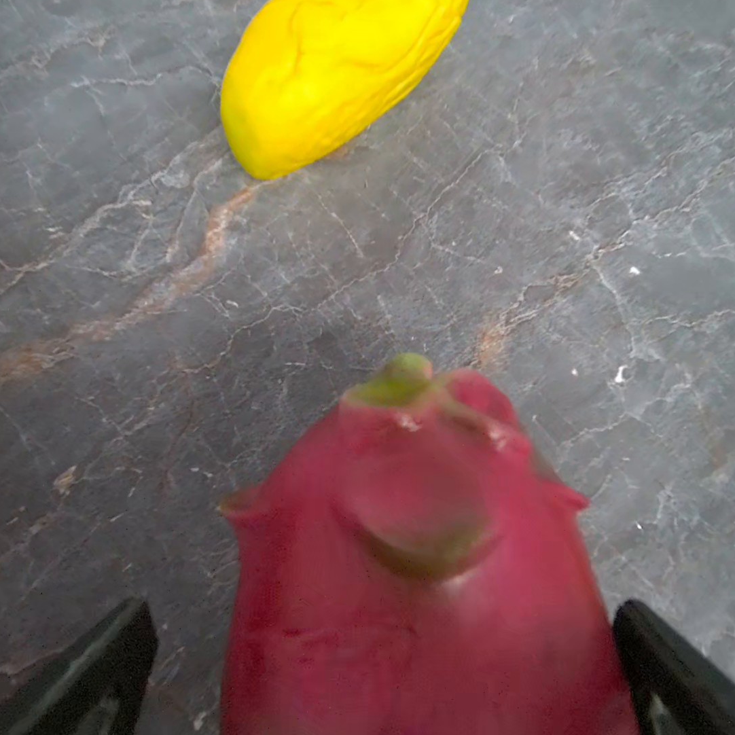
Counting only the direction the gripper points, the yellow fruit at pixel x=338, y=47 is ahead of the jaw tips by 0.120 m.
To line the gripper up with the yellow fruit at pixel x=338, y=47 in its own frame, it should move 0.010 m left and 0.109 m up.
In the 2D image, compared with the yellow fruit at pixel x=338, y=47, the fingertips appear lower.
